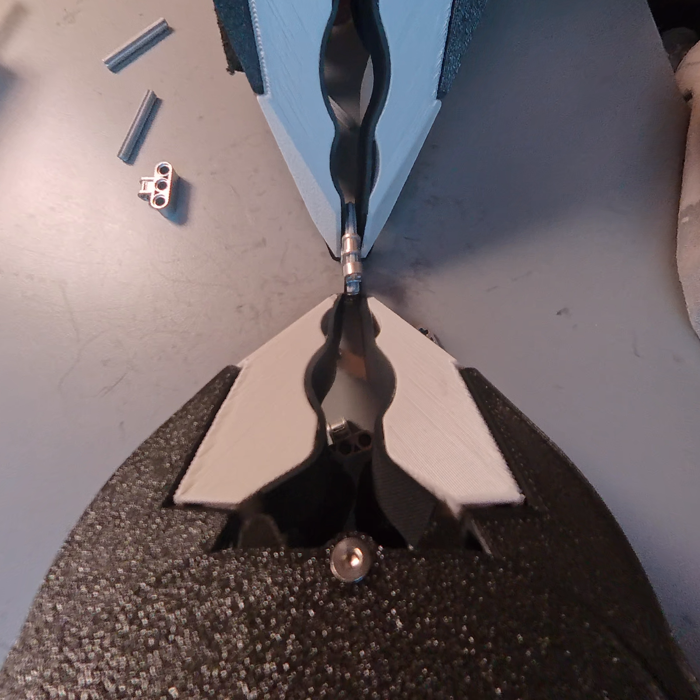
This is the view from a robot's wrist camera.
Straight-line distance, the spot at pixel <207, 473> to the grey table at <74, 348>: 4.9 inches.
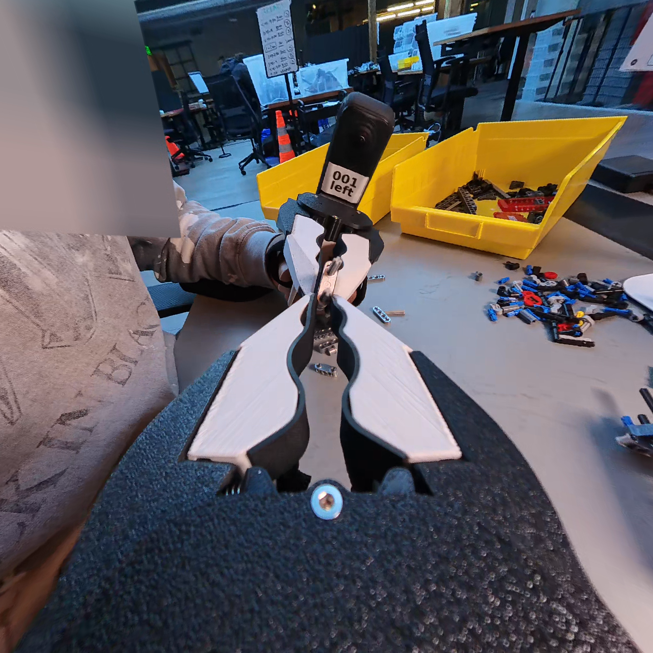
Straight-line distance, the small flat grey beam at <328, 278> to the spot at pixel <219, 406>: 4.0 inches.
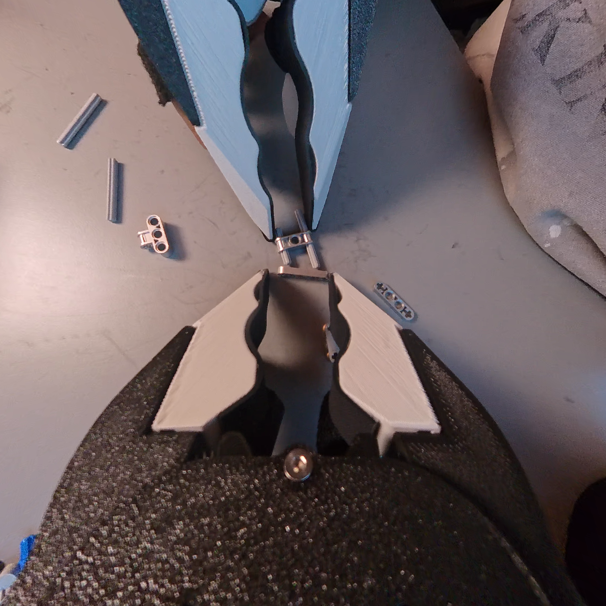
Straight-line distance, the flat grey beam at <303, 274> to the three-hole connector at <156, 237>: 3.5 inches.
